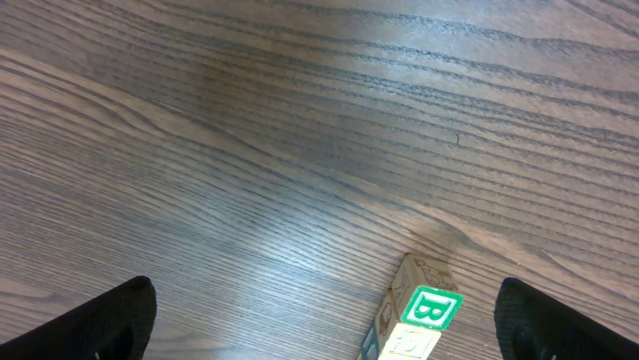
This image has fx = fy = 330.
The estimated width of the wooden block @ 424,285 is 44 millimetres.
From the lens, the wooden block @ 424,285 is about 185 millimetres away.
